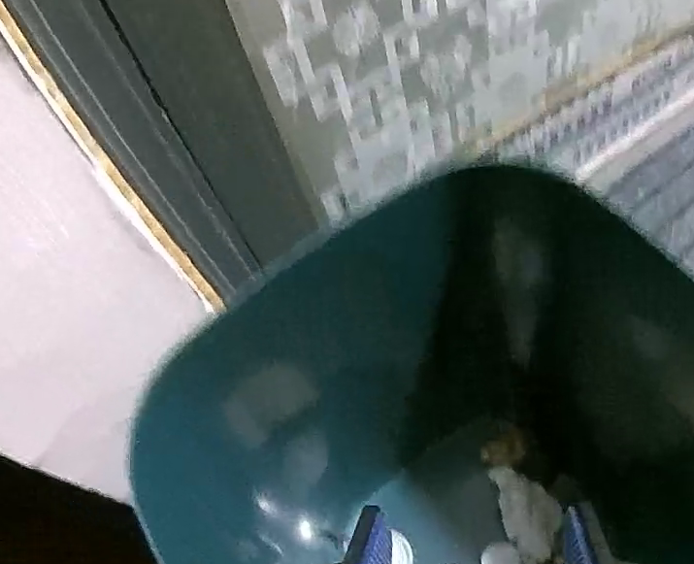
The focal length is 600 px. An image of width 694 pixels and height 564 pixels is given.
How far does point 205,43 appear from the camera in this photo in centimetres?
24.7

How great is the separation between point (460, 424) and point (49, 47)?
390 millimetres

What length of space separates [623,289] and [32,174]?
0.802 feet

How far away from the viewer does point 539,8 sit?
36.0 centimetres

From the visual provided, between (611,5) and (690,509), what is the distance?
1.210 feet

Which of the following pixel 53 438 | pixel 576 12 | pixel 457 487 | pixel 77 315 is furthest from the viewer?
pixel 457 487

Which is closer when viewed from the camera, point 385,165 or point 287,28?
point 287,28

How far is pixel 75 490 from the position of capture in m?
0.336

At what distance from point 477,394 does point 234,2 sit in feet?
1.029

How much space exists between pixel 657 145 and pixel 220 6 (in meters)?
0.502

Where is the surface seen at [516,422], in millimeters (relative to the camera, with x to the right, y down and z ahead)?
(130, 109, 439)

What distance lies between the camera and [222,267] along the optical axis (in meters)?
0.332

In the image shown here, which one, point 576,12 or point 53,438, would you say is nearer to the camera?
point 53,438

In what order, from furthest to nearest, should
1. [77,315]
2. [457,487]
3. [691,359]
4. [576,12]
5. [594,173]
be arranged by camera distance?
[594,173], [457,487], [576,12], [77,315], [691,359]

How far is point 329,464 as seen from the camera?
0.375m

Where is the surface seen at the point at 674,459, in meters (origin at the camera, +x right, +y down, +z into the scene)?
(0.165, 0.089, 0.260)

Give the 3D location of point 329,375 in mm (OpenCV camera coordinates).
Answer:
(-9, 48, 307)

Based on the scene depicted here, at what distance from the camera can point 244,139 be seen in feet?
0.981

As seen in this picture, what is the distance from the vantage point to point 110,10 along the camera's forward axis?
205mm

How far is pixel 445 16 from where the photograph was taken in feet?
1.062

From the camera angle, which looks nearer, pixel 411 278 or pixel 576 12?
pixel 411 278

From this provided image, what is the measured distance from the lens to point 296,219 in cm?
36.5

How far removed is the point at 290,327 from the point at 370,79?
0.154 metres
